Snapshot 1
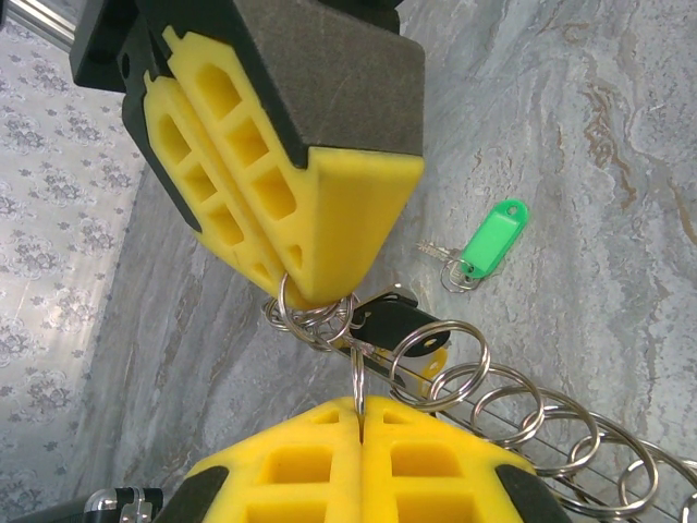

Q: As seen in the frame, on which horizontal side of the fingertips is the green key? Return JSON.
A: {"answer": "right"}
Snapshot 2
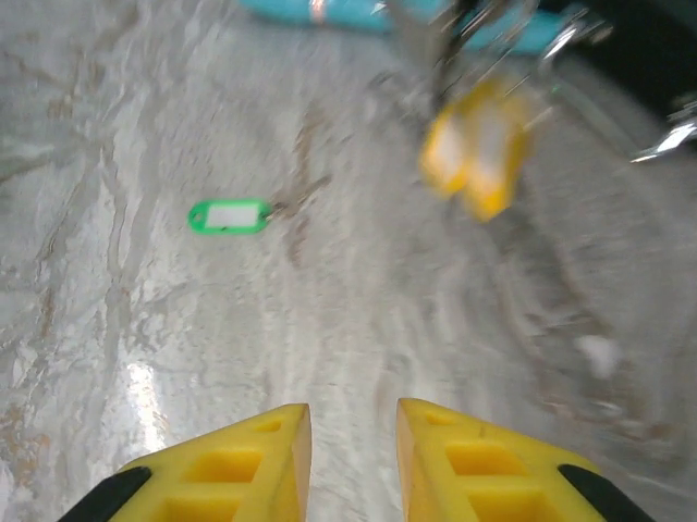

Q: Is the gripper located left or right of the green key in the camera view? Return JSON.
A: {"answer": "right"}
